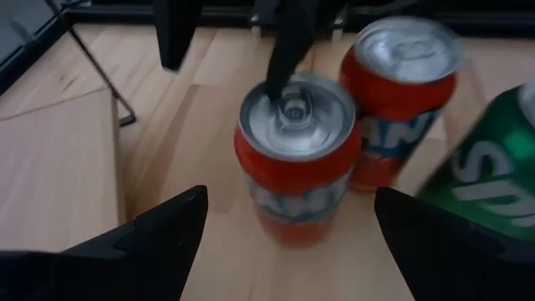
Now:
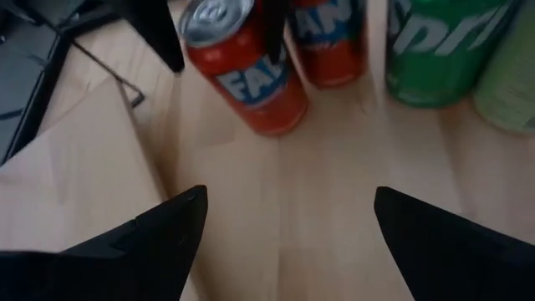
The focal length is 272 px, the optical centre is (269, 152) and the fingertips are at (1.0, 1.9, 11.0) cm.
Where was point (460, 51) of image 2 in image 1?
[532, 228]
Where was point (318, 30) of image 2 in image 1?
[378, 142]
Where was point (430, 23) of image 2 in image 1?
[522, 195]
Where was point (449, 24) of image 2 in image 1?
out of view
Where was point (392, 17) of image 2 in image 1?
[469, 165]
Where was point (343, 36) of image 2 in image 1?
[396, 154]
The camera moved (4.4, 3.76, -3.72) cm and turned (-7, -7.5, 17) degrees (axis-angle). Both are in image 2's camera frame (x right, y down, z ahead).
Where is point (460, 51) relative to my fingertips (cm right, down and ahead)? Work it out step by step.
Same point in image 1: (532, 228)
Lens distortion: small
With the camera's turn undone = (532, 228) rotated by (7, 7.5, -17) degrees = (616, 106)
Disparity in x = 616 − 460 = 156 px
Pixels from centre = 616 − 269 = 347 px
Depth = (focal length × move right − pixels from centre × move ahead) ÷ disparity = (272 × 4.4 − 347 × (-3.72)) ÷ 156 = (1196.8 − (-1290.84)) ÷ 156 = 2487.64 ÷ 156 = 15.9 cm
Right of the camera ≈ 11.3 cm
Down from the camera ≈ -6.1 cm
Offset = (right, down, depth) − fingertips = (11.3, -6.1, 15.9) − (1.0, 1.9, 11.0) = (10.3, -8.0, 4.9) cm
Would the fingertips close on that exact spot? no
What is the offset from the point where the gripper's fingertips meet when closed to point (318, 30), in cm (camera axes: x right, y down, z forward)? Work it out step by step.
Same point in image 1: (378, 142)
Lens distortion: small
With the camera's turn undone = (378, 142) rotated by (7, 7.5, -17) degrees = (410, 67)
Disparity in x = 410 − 318 = 92 px
Pixels from centre = 410 − 269 = 141 px
Depth = (focal length × move right − pixels from centre × move ahead) ÷ disparity = (272 × 4.4 − 141 × (-3.72)) ÷ 92 = (1196.8 − (-524.52)) ÷ 92 = 1721.32 ÷ 92 = 18.7 cm
Right of the camera = (x − centre x) × depth ÷ focal length = (318 − 269) × 18.7 ÷ 272 = 3.4 cm
Down from the camera = (y − centre y) × depth ÷ focal length = (30 − 152) × 18.7 ÷ 272 = -8.4 cm
Offset = (right, down, depth) − fingertips = (3.4, -8.4, 18.7) − (1.0, 1.9, 11.0) = (2.4, -10.3, 7.7) cm
Would the fingertips close on that exact spot? no
